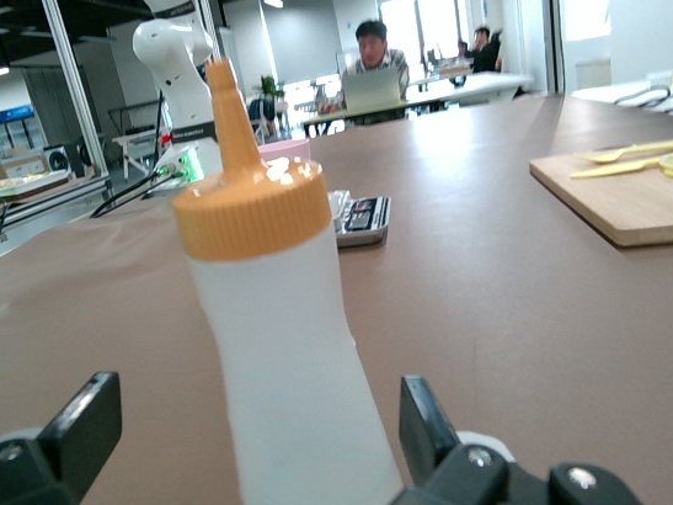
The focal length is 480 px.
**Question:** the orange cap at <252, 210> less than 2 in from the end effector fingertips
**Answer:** No.

